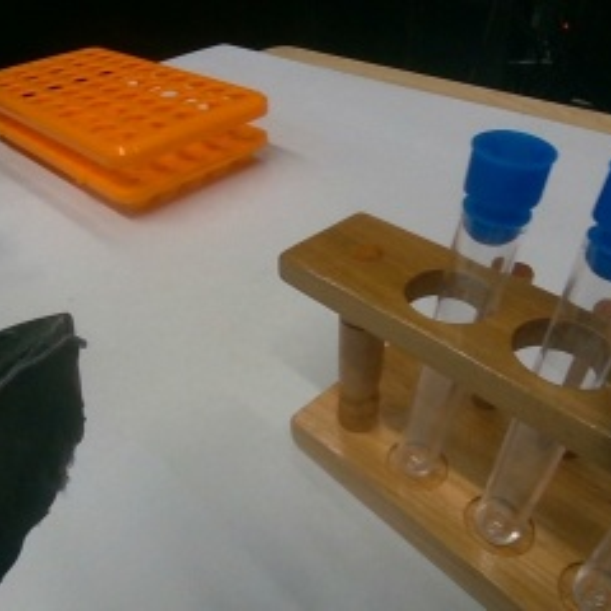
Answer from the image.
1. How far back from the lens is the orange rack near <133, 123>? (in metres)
0.351 metres
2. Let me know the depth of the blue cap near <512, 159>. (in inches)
4.1 inches
